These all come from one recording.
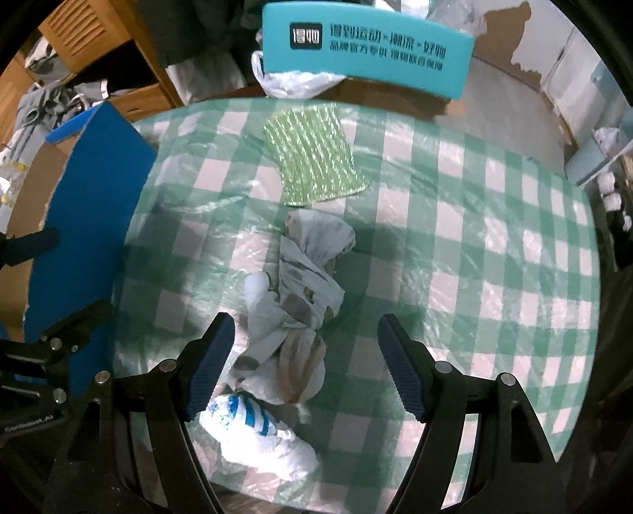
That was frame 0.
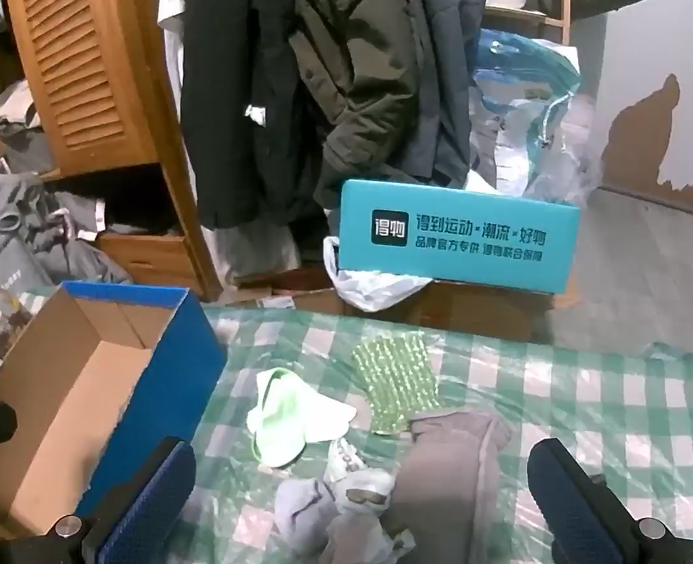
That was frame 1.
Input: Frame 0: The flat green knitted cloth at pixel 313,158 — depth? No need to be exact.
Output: roughly 21 centimeters
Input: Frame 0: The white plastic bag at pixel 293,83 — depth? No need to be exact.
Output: roughly 33 centimeters
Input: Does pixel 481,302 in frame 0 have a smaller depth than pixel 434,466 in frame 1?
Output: yes
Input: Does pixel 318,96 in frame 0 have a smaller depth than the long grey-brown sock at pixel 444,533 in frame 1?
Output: no
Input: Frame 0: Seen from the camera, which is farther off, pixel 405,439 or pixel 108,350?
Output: pixel 108,350
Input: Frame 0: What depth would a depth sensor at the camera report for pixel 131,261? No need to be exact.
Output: roughly 20 centimeters
